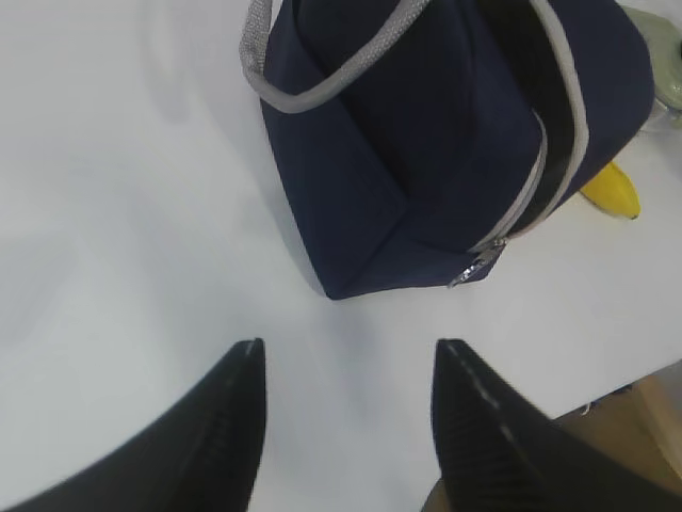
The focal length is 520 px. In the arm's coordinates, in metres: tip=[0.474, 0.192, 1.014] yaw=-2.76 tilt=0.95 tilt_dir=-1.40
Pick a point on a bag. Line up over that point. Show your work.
Bag: at (425, 138)
Going straight down, the gripper lands at: (234, 487)
Offset right in the image ≈ 0.063 m
Offset up in the image ≈ 0.151 m
Image right, in the arm's axes = (cos(yaw), sin(yaw)) = (cos(-2.76), sin(-2.76)) = (-0.928, -0.372)
Image up, in the arm's axes = (-sin(yaw), cos(yaw)) = (0.372, -0.928)
Move = offset right · image right + offset up · image up = 0.063 · (-0.928, -0.372) + 0.151 · (0.372, -0.928) = (-0.002, -0.164) m
Goal = tip + move = (0.474, 0.192) + (-0.002, -0.164) = (0.472, 0.028) m
Distance to move = √((-0.002)² + (-0.164)²) = 0.164 m
Lined up before the move (within 0.02 m)? 0.164 ≥ 0.02, so no
